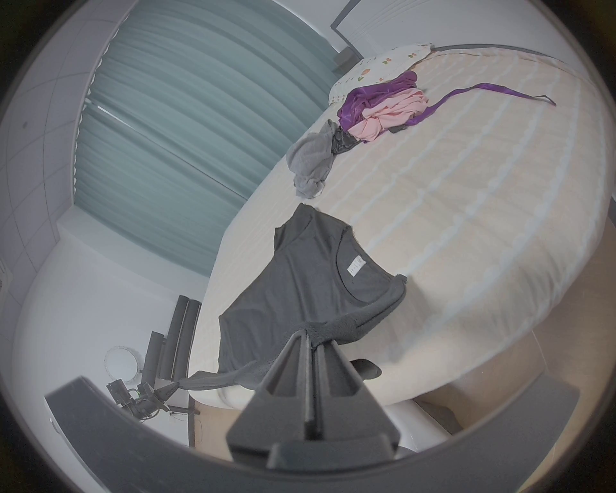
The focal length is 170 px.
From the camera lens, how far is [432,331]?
0.476 ft

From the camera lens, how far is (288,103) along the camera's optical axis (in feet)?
3.903

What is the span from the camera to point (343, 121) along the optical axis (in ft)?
1.407

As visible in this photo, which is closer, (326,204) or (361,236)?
(361,236)

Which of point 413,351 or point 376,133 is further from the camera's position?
point 376,133

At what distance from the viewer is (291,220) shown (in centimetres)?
50.3

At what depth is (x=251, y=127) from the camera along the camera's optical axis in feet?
4.183

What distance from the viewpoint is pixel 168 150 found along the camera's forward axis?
3.959 ft

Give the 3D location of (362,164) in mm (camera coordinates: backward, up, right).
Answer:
(-386, 209, 141)

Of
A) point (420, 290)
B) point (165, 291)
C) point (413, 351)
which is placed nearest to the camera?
point (413, 351)

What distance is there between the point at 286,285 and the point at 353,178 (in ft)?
1.010

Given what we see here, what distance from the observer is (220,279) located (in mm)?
893

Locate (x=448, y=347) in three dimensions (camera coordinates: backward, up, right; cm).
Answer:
(-12.6, -10.7, 14.9)

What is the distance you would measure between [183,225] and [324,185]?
2.088 metres

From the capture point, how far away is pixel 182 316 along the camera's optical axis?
6.142ft

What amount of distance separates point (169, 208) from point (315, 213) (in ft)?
6.813

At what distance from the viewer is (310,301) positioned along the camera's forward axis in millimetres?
304

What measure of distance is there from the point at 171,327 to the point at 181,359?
0.445 metres

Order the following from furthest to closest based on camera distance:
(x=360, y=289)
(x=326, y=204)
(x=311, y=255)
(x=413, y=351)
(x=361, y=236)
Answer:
(x=326, y=204) > (x=311, y=255) > (x=361, y=236) > (x=360, y=289) > (x=413, y=351)

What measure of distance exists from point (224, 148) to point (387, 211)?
5.518ft

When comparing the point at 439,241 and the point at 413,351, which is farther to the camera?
the point at 439,241

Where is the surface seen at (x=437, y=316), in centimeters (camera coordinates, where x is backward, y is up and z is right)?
(-14.8, -7.9, 14.6)

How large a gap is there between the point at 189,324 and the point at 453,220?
8.872 feet
